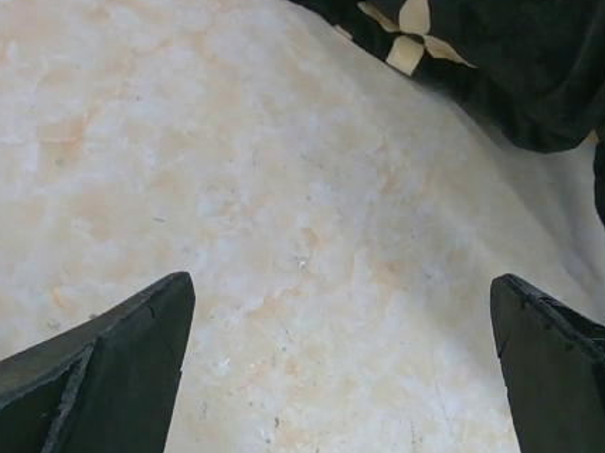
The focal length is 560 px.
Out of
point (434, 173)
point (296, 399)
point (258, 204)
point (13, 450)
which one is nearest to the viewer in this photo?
point (13, 450)

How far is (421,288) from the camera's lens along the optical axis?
0.502 meters

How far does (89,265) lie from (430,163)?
34.3 centimetres

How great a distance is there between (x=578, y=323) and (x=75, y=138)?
1.338 feet

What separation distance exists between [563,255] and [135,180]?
45.3 cm

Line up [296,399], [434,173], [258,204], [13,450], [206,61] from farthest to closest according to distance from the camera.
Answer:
1. [434,173]
2. [206,61]
3. [258,204]
4. [296,399]
5. [13,450]

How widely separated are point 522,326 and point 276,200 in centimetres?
36.9

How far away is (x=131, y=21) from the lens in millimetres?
494

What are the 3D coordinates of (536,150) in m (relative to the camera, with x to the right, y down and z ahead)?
(0.239, -0.077, 0.549)

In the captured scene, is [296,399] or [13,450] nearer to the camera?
[13,450]

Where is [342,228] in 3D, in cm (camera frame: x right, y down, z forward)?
(3.6, 0.2, 49.5)

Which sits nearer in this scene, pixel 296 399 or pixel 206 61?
pixel 296 399

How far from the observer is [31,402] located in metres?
0.076

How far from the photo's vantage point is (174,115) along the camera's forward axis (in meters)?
0.473

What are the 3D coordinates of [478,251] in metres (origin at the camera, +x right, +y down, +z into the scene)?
(0.177, 0.025, 0.547)

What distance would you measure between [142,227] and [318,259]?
144mm

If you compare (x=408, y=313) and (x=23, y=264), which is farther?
(x=408, y=313)

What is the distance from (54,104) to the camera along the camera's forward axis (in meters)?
0.435

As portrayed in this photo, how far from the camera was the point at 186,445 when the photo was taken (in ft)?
1.233

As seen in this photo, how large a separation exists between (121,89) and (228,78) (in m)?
0.097

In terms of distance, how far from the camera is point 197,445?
378mm

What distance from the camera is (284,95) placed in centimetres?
52.9

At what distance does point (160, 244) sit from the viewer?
0.424 m
